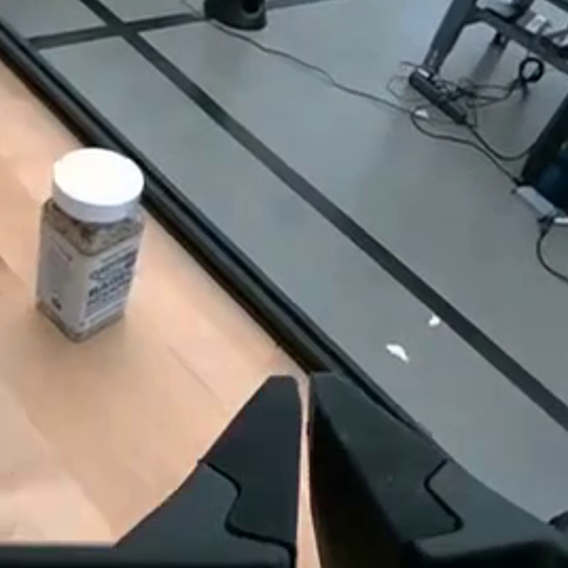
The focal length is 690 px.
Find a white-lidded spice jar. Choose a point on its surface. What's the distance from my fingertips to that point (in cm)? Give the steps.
Where the fingertips would meet: at (299, 397), depth: about 10.9 cm
White-lidded spice jar: at (90, 215), depth: about 34.1 cm
Forward = object depth - fingertip depth = 34.1 - 10.9 = 23.2 cm
Right of the fingertips: about -8.2 cm
Down from the fingertips: about -5.1 cm
Straight-line distance = sqrt(forward^2 + right^2 + down^2) = sqrt(23.2^2 + (-8.2)^2 + (-5.1)^2) = 25.1 cm
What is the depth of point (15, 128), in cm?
52.6
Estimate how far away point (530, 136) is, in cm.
258.5
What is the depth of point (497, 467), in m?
1.49
